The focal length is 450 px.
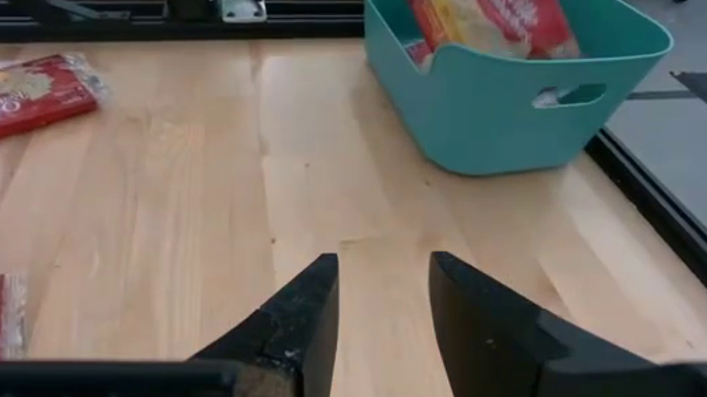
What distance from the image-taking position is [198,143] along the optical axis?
0.37 m

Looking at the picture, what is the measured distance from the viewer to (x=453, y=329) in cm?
8.9

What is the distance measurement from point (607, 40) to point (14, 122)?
0.50 meters

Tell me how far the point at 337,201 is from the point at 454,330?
0.848 feet

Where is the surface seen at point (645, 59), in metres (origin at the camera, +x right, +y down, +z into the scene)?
(0.198, -0.094, 0.304)

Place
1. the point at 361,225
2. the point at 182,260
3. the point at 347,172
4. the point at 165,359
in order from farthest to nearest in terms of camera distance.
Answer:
the point at 347,172
the point at 361,225
the point at 182,260
the point at 165,359

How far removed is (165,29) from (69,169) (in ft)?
0.72

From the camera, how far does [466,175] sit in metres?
0.38

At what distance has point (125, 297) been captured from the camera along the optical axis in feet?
0.88

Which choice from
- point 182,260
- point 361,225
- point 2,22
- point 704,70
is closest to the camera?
point 182,260

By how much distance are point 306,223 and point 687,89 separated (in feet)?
8.92

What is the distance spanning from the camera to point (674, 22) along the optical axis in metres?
2.91

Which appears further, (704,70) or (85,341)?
(704,70)

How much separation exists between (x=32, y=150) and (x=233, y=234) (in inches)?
7.45

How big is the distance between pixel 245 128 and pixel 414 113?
14.9 centimetres

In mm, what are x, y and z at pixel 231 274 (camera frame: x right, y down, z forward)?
(-80, 49, 288)

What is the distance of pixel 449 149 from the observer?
359mm

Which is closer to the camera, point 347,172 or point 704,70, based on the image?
point 347,172

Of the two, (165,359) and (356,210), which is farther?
(356,210)

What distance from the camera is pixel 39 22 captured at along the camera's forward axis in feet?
1.46

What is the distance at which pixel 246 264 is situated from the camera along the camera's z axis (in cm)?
29.4

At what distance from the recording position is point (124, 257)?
287 millimetres

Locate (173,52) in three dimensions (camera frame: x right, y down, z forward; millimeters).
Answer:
(-195, -158, 472)
